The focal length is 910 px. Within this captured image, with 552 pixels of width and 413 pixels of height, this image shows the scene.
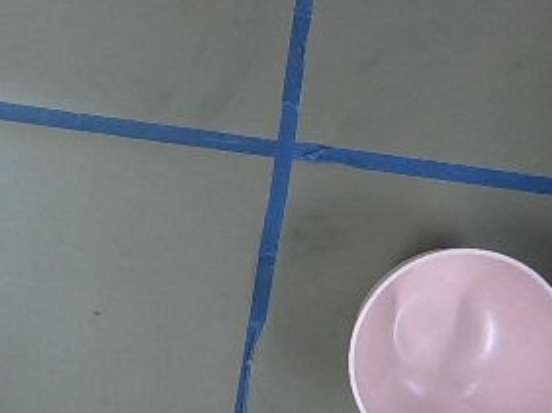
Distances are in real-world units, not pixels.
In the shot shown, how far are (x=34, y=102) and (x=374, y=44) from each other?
0.637 ft

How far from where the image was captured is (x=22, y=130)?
1.661 feet

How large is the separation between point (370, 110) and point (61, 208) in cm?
18.5

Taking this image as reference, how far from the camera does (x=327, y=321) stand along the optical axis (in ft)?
1.762

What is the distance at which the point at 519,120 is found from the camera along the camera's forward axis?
1.711 ft

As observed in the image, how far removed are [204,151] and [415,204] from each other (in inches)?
4.93

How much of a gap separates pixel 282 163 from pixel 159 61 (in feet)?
0.297

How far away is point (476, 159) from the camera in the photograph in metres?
0.524

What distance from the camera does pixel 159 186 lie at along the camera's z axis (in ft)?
1.695

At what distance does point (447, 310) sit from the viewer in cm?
53.6

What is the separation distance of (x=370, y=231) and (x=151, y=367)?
0.493 feet

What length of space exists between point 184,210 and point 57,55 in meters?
0.113

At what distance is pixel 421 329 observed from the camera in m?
0.537

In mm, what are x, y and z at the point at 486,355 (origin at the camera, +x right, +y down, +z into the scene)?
(121, 86, 536)

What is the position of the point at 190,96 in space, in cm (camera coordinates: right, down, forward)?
(-4.8, -6.2, 50.9)

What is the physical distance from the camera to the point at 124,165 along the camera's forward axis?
1.684 feet

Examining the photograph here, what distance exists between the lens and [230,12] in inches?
19.75

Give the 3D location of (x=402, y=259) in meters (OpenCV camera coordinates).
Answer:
(0.073, 0.030, 0.533)
